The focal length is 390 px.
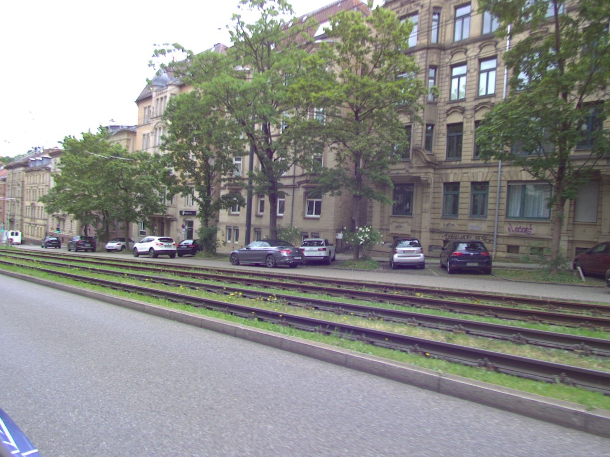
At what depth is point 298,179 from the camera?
30.8 meters

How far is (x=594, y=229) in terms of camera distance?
1825cm

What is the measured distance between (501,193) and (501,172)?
3.73 ft

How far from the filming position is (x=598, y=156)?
14615 mm

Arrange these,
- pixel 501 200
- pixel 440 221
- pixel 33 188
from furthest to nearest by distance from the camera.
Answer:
1. pixel 33 188
2. pixel 440 221
3. pixel 501 200

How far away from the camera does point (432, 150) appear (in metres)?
23.3

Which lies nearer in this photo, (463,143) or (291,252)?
(291,252)

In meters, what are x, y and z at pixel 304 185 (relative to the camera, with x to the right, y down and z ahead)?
(-0.05, -3.24, 29.43)

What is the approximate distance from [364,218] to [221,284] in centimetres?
2117

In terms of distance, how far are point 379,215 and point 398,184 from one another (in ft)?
7.61

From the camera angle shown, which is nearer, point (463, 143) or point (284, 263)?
point (284, 263)

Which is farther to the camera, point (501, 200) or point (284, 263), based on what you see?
point (501, 200)

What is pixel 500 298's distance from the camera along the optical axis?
8256 mm

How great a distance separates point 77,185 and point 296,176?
78.1 ft

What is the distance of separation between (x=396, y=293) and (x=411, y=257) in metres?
9.43

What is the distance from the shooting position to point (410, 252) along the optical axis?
61.7 ft

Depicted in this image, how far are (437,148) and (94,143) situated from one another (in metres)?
35.2

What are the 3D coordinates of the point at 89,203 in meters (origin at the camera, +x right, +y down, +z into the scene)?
(-21.79, -2.46, 38.96)

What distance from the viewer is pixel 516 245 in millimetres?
20325

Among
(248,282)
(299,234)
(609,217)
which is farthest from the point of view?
(299,234)

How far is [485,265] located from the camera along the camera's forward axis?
1596cm

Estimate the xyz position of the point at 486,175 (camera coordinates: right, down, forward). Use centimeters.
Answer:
(1005, -284, 2136)

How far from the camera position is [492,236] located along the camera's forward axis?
69.1ft
